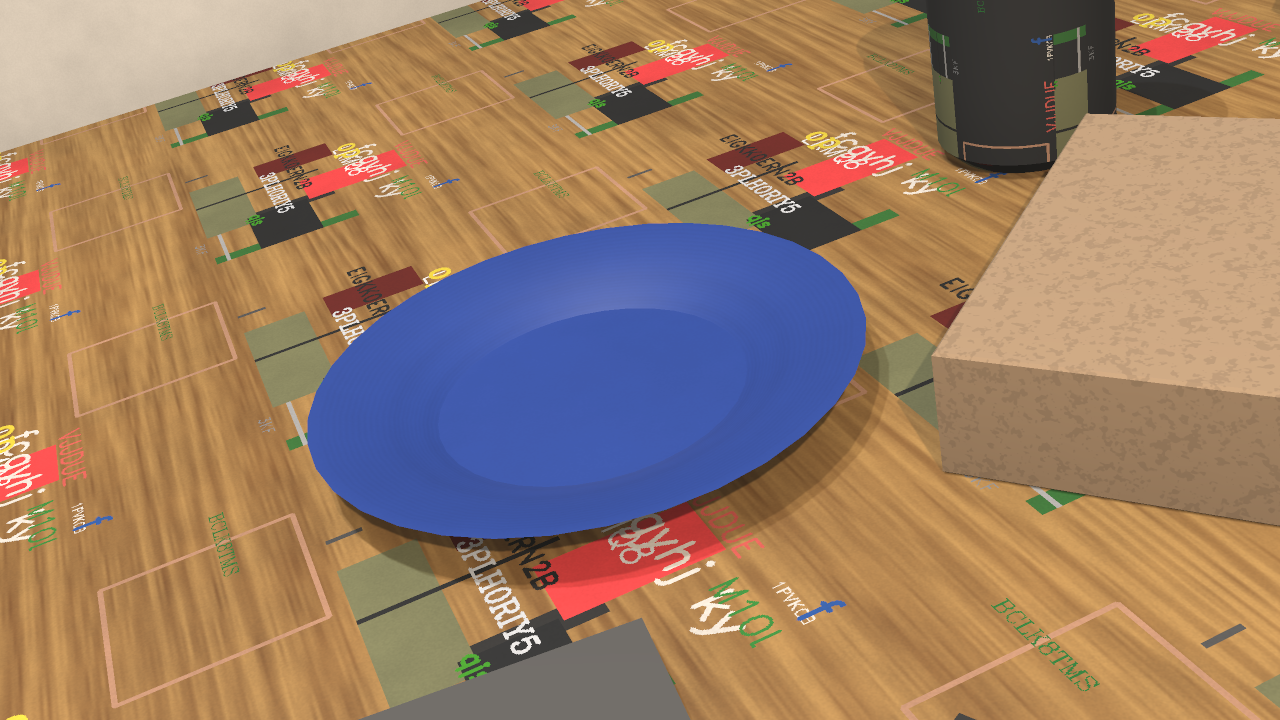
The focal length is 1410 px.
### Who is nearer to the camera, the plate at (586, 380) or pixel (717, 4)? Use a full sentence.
Depth-wise, of the plate at (586, 380) and pixel (717, 4), the nearer is the plate at (586, 380).

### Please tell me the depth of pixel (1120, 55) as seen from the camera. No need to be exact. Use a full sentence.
Pixel (1120, 55) sits 59 cm from the camera.

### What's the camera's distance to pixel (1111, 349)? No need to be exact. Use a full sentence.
From the lens, pixel (1111, 349) is about 34 cm away.

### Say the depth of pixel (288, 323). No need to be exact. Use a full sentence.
The range from the camera to pixel (288, 323) is 53 cm.

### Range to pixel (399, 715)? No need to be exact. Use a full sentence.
Along the camera's viewing axis, pixel (399, 715) is 33 cm out.

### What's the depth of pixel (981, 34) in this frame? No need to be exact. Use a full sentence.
Pixel (981, 34) appears at a camera distance of 49 cm.

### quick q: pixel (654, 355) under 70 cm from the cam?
Yep

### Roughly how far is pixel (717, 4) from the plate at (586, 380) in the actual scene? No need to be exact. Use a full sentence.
distance from pixel (717, 4) to the plate at (586, 380) is roughly 37 cm

